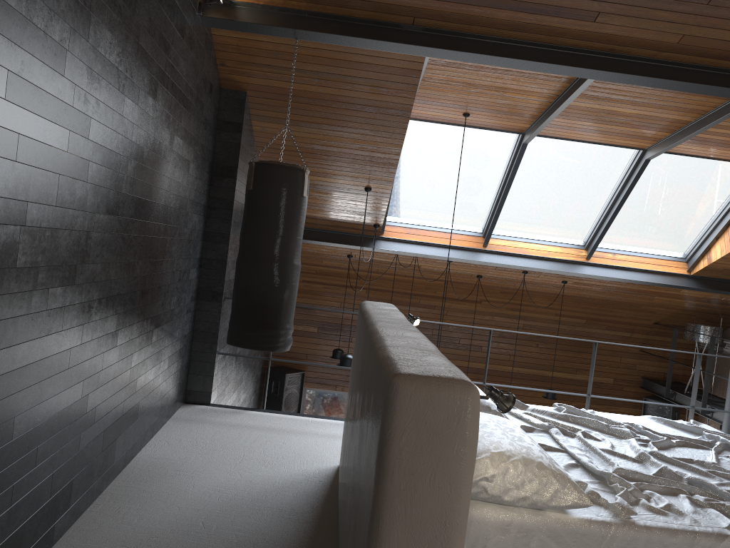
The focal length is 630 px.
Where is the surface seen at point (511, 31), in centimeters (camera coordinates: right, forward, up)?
(99, 429, 163)

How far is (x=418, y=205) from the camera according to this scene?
302 inches

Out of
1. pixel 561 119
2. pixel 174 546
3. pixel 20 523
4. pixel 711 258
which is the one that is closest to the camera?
pixel 20 523

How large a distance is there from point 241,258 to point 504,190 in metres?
3.80

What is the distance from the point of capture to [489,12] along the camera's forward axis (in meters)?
4.15

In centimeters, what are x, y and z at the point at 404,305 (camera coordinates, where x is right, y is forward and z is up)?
(62, 991, -52)

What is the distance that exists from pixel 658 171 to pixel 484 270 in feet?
8.07

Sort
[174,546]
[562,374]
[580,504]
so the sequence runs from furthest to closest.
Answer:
[562,374], [174,546], [580,504]

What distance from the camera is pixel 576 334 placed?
33.1 feet

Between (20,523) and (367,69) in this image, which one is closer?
(20,523)

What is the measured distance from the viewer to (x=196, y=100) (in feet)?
14.4

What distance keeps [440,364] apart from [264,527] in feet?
5.94

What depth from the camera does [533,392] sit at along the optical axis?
33.2 ft

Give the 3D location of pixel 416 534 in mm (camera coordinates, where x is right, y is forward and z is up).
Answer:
(131, 1598, -660)

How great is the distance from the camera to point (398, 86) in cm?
497

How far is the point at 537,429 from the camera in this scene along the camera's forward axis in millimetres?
3152

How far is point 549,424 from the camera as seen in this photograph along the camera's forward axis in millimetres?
3210

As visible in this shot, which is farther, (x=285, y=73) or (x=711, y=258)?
(x=711, y=258)

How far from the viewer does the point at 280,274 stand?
4.22 meters

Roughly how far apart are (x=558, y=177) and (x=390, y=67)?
125 inches

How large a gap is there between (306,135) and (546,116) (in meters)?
2.24

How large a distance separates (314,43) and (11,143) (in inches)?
119
